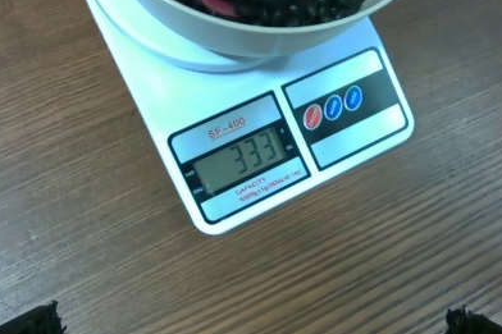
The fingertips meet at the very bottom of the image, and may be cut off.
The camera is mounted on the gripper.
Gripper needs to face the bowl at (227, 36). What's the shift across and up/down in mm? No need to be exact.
Left by 15 millimeters, up by 52 millimeters.

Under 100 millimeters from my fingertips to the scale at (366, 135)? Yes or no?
No.

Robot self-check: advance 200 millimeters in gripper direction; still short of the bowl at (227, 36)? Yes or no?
No.

